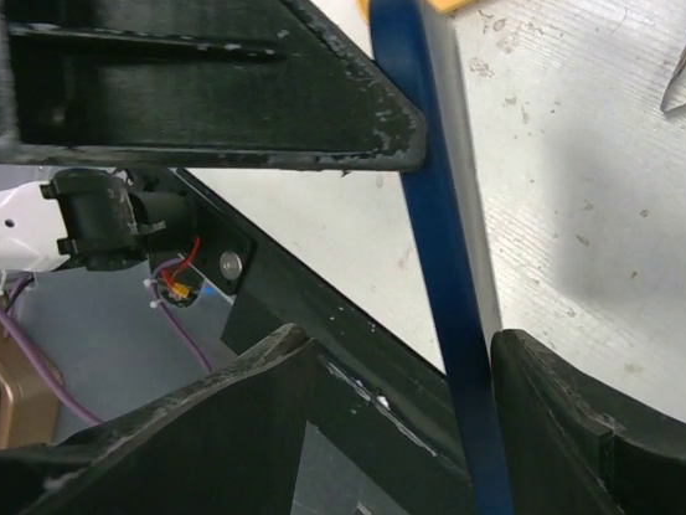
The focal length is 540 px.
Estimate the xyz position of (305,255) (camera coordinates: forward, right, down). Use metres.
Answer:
(0.520, -0.033, -0.002)

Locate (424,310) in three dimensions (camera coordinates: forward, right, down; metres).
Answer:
(0.450, 0.070, 0.045)

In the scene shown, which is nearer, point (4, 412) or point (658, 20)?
point (658, 20)

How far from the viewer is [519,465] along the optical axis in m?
0.113

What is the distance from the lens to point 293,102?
0.113m

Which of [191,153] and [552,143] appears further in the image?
[552,143]

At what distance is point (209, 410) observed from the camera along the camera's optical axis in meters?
0.088

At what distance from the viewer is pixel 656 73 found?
0.325 m

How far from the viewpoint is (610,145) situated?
0.346m

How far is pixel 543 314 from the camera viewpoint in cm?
38.9

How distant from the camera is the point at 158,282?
2.092ft

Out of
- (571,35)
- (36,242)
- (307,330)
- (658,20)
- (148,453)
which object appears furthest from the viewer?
(307,330)

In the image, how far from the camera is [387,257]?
46.5cm

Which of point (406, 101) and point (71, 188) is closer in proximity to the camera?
point (406, 101)

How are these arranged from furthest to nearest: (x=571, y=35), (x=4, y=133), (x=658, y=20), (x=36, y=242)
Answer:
1. (x=36, y=242)
2. (x=571, y=35)
3. (x=658, y=20)
4. (x=4, y=133)

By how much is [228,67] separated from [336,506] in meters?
0.509

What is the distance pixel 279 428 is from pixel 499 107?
0.339 meters

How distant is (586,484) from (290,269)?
0.469 metres

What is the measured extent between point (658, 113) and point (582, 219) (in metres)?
0.084

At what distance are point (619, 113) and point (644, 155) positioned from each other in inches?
1.30

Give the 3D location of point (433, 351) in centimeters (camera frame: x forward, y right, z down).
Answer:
(44.9, 7.8, 8.0)

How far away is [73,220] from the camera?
0.472 m
